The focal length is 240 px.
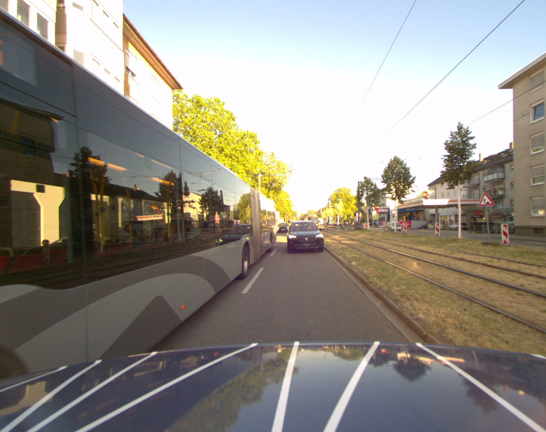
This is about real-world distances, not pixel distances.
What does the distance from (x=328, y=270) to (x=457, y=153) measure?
12.8 meters

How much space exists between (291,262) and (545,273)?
8.10 m

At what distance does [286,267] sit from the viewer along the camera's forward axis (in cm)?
884

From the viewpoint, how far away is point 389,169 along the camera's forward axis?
23667mm

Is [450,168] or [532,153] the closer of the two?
[450,168]

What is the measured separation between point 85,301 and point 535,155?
2962 centimetres

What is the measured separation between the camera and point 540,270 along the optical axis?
6486 mm

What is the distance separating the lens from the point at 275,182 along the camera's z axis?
4861cm

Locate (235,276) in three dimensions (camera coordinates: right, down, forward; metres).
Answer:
(-0.85, 1.46, 5.81)

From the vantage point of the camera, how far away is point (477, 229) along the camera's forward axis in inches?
1009

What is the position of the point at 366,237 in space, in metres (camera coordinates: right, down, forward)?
(9.25, 2.08, 22.15)

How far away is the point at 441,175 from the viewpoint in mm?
14000

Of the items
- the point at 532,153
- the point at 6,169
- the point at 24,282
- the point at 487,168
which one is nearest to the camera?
the point at 6,169

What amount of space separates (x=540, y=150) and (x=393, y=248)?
20.4 meters

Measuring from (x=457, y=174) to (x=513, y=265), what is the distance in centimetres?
845

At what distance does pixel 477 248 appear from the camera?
11153mm

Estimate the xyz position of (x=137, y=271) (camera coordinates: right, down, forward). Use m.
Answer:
(-1.56, 0.65, 2.94)

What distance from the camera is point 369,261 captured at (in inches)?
350

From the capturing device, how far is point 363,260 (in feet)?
29.6

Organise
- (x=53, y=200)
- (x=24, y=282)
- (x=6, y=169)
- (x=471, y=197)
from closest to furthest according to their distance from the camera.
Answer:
1. (x=6, y=169)
2. (x=53, y=200)
3. (x=24, y=282)
4. (x=471, y=197)

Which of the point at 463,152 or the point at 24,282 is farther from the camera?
the point at 463,152

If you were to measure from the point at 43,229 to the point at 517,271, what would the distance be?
1029cm
